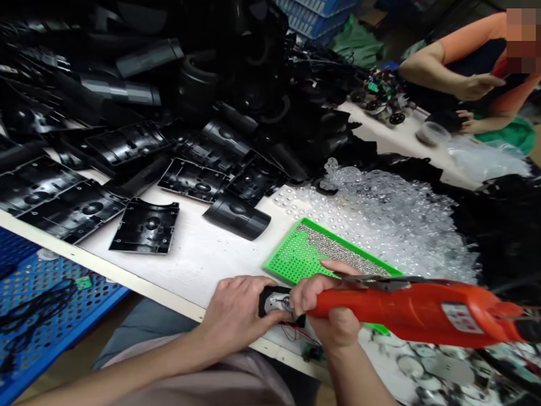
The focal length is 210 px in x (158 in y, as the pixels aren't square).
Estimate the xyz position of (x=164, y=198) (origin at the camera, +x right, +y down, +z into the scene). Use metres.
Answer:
(-0.191, -0.011, 0.354)

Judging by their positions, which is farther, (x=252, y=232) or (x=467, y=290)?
(x=252, y=232)

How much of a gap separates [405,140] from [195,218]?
0.825 meters

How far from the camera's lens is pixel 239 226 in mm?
354

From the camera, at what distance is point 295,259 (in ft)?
1.233

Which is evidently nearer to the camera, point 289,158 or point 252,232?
point 252,232

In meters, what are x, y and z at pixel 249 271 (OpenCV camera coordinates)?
(-0.037, 0.157, 0.344)

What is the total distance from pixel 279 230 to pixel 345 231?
0.510 ft

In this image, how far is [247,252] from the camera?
360mm

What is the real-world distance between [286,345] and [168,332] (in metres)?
0.218

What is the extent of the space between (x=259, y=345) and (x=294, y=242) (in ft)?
0.703

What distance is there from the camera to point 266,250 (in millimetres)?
376

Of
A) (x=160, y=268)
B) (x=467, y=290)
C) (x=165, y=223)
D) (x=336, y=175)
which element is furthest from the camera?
(x=336, y=175)

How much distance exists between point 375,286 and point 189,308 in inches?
10.07

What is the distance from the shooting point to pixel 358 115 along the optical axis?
775 millimetres

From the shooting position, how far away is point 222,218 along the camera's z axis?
34.7 centimetres

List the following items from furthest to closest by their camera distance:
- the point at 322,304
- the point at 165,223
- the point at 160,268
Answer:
1. the point at 165,223
2. the point at 160,268
3. the point at 322,304

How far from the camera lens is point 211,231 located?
14.06 inches

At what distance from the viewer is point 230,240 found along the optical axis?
1.186ft

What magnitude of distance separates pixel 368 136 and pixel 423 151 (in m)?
0.219

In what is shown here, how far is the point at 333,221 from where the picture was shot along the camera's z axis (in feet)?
1.551

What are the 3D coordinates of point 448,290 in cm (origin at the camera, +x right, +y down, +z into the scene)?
(10.3, 6.8, 12.7)

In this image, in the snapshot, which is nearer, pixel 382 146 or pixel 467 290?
pixel 467 290
